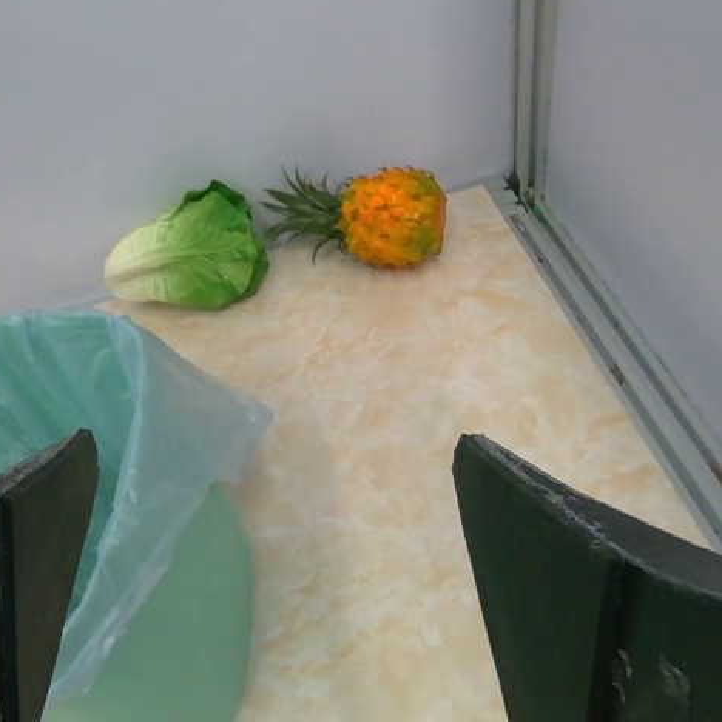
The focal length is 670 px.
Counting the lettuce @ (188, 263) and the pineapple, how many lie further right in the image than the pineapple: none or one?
None.

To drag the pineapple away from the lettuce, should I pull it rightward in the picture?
Yes.

